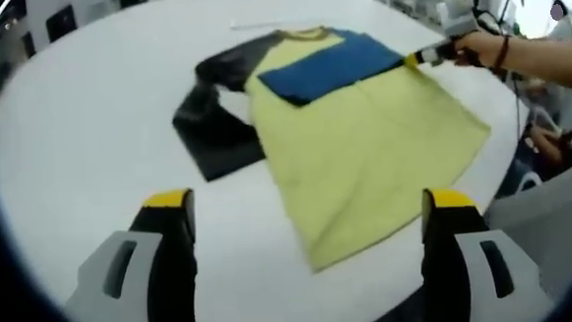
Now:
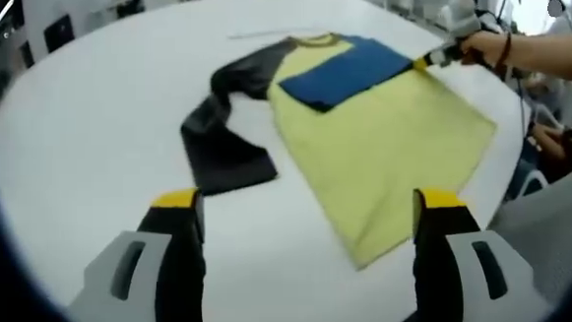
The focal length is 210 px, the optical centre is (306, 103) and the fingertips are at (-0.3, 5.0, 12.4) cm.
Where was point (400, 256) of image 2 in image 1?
[367, 260]
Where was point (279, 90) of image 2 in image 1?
[258, 82]
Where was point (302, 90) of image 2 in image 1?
[280, 83]
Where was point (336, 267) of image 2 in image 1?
[294, 268]
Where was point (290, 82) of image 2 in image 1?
[270, 75]
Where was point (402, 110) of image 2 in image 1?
[387, 107]
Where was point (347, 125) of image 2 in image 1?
[324, 120]
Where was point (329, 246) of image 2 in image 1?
[288, 246]
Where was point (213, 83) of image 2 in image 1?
[198, 74]
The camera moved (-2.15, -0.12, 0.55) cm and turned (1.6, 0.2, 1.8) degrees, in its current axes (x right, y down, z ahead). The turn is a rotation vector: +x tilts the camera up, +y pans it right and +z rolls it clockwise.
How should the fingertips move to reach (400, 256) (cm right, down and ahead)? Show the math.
In image 1: (367, 260)
Lens distortion: too large to triangulate
Estimated depth ≈ 13.9 cm
Right of the camera ≈ 8.6 cm
Down from the camera ≈ 14.1 cm
Offset = (right, down, depth) - fingertips = (8.6, 14.1, 13.9) - (-0.3, 5.0, 12.4) = (8.9, 9.1, 1.5) cm
Would the fingertips close on that exact spot? no
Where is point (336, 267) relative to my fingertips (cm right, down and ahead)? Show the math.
In image 1: (294, 268)
Lens distortion: too large to triangulate
Estimated depth ≈ 13.4 cm
Right of the camera ≈ 2.5 cm
Down from the camera ≈ 13.7 cm
Offset = (right, down, depth) - fingertips = (2.5, 13.7, 13.4) - (-0.3, 5.0, 12.4) = (2.8, 8.7, 1.0) cm
Would the fingertips close on that exact spot? no
